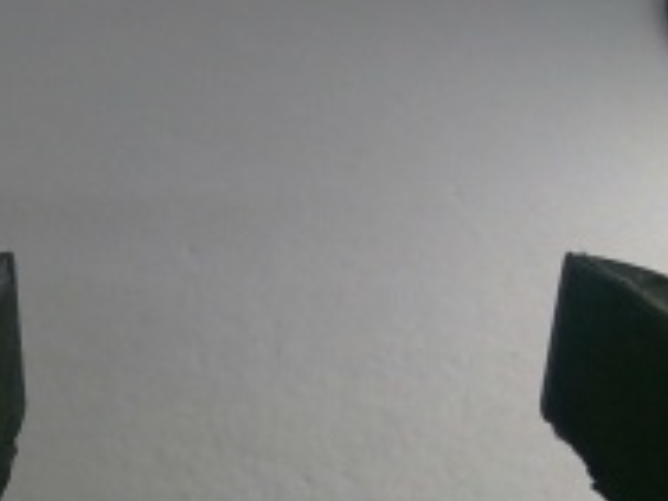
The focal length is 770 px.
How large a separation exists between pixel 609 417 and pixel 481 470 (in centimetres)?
7.1

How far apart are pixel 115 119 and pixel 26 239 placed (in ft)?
0.139

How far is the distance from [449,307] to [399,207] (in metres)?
0.029

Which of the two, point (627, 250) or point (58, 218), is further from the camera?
point (627, 250)

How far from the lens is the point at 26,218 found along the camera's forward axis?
158mm

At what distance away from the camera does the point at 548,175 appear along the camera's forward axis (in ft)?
0.713

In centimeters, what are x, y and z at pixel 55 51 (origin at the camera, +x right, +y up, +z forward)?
(-7.1, 5.1, 19.1)

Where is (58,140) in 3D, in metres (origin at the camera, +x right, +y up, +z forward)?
(-0.064, 0.026, 0.174)

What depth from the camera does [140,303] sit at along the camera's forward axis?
15.4 centimetres

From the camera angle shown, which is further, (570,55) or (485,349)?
(570,55)

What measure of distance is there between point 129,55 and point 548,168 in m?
0.115

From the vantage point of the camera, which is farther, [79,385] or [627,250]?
[627,250]

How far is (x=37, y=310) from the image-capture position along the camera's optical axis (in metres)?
0.146

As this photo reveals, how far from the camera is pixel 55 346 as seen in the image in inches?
5.61

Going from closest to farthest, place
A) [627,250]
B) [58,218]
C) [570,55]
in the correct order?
[58,218] → [627,250] → [570,55]

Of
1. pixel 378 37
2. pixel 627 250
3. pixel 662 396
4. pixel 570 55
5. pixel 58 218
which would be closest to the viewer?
pixel 662 396

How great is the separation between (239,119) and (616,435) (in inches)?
5.17

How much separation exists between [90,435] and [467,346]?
0.273ft

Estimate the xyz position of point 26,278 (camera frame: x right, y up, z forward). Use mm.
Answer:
(-63, -6, 150)

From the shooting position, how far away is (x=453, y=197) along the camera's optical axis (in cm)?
20.1

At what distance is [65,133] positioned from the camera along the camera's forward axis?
0.176m

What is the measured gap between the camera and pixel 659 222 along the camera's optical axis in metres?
0.219

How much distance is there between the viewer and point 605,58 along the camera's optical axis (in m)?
0.259
